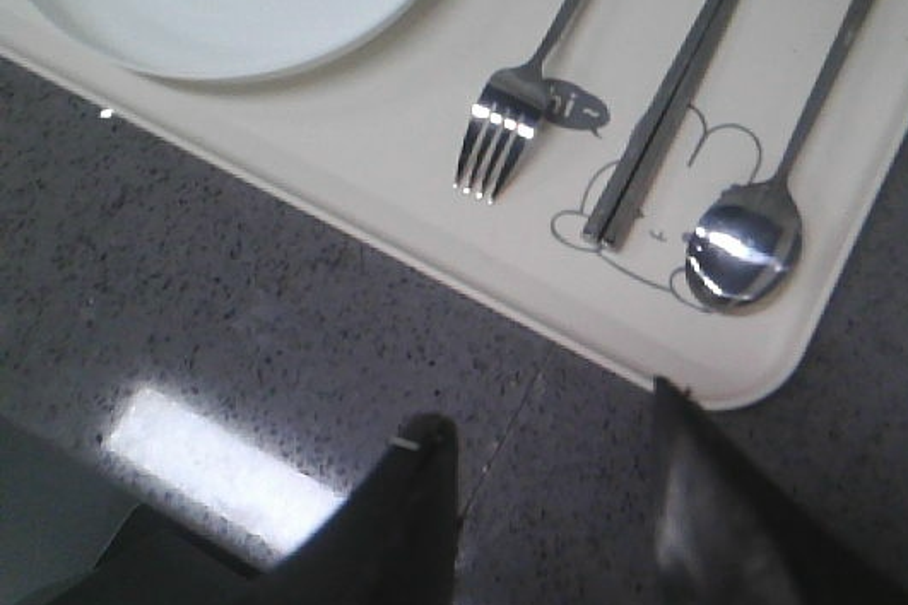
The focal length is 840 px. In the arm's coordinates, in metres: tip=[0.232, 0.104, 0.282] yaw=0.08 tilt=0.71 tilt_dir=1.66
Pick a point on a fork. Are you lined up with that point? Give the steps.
Fork: pixel (515, 98)
Spot straight below the gripper: (564, 516)
Error right in the image ≈ -0.015 m
Error up in the image ≈ 0.144 m
Image right, in the arm's axes = (cos(yaw), sin(yaw)) = (cos(0.08), sin(0.08)) = (0.997, 0.080)
Image up, in the arm's axes = (-sin(yaw), cos(yaw)) = (-0.080, 0.997)
Move = error right × image right + error up × image up = -0.015 × (0.997, 0.080) + 0.144 × (-0.080, 0.997) = (-0.026, 0.142) m
New position = tip + move = (0.232, 0.104) + (-0.026, 0.142) = (0.206, 0.246) m
Length of the move = √((-0.026)² + 0.142²) = 0.144 m
Lined up (within 0.02 m)? 0.144 ≥ 0.02, so no
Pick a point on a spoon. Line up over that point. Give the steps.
Spoon: pixel (746, 241)
Spot straight below the gripper: (564, 516)
Error right in the image ≈ 0.066 m
Error up in the image ≈ 0.091 m
Image right, in the arm's axes = (cos(yaw), sin(yaw)) = (cos(0.08), sin(0.08)) = (0.997, 0.080)
Image up, in the arm's axes = (-sin(yaw), cos(yaw)) = (-0.080, 0.997)
Move = error right × image right + error up × image up = 0.066 × (0.997, 0.080) + 0.091 × (-0.080, 0.997) = (0.059, 0.096) m
New position = tip + move = (0.232, 0.104) + (0.059, 0.096) = (0.291, 0.200) m
Length of the move = √(0.059² + 0.096²) = 0.113 m
Already lined up (within 0.02 m)? 0.113 ≥ 0.02, so no
